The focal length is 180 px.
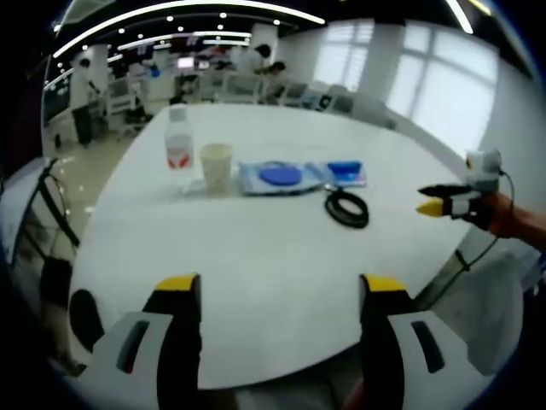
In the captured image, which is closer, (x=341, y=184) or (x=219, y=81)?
(x=341, y=184)

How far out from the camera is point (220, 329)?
0.175 m

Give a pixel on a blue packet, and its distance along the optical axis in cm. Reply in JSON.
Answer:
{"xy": [344, 173], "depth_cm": 49.0}

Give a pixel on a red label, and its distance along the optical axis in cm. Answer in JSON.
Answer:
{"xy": [178, 160], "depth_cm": 28.5}

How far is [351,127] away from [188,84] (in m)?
3.968

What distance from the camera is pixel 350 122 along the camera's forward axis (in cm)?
119.7

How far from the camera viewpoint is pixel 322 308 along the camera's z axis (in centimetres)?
21.9

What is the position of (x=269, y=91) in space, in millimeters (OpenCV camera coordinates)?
(-136, -1623, 2321)

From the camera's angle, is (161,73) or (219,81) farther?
(161,73)

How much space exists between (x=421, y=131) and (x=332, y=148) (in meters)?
2.192

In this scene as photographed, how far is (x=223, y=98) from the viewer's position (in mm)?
2032

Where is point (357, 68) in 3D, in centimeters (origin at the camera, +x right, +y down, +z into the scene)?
(150.1, -253.9, 252.0)

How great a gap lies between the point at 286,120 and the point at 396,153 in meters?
0.684

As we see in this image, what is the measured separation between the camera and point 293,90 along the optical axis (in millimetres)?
2341

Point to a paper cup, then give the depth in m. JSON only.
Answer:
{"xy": [217, 166], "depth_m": 0.322}

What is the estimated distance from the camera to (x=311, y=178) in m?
0.445

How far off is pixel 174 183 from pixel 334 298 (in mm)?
387

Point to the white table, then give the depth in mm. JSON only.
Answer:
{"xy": [256, 256], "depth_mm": 269}

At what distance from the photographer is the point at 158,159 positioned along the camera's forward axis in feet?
1.363

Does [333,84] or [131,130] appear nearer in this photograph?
[131,130]

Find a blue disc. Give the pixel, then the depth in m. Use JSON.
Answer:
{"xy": [277, 177], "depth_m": 0.419}

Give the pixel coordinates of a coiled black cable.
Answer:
(346, 207)

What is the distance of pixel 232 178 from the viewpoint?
404 millimetres
